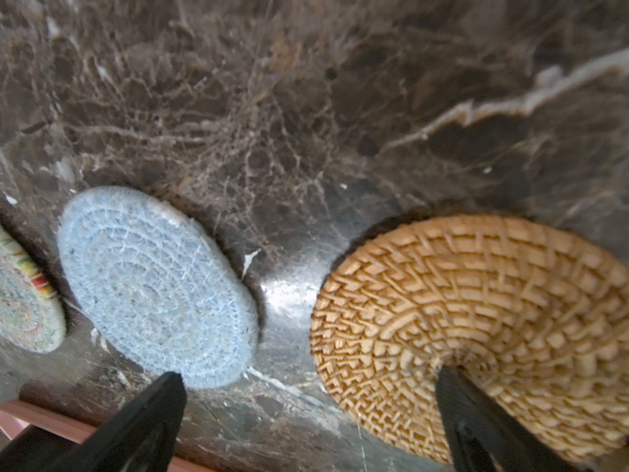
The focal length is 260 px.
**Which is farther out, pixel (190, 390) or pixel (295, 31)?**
Pixel (190, 390) is farther.

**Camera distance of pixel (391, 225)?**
3.3 inches.

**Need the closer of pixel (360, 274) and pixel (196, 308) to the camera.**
Pixel (360, 274), I think.

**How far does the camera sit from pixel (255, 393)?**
I'd estimate 5.6 inches.

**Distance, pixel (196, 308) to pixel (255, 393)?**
2.3 inches or so.

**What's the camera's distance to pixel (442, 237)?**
I'd estimate 3.0 inches.

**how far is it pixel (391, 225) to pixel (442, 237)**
approx 0.6 inches

